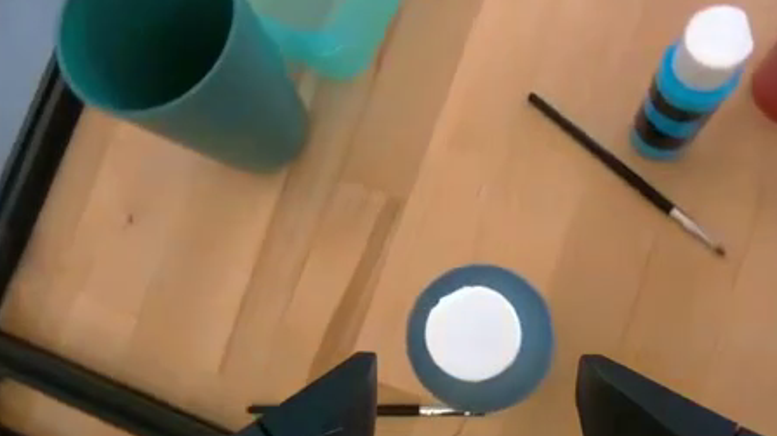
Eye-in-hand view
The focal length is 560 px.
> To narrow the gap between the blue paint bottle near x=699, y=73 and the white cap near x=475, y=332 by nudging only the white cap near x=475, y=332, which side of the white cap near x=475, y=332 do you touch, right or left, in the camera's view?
left
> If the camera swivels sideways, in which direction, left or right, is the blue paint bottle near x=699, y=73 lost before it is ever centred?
left
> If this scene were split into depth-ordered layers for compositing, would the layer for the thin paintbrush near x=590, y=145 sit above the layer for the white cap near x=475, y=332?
no
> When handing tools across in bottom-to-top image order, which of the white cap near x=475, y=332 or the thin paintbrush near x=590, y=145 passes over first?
the white cap
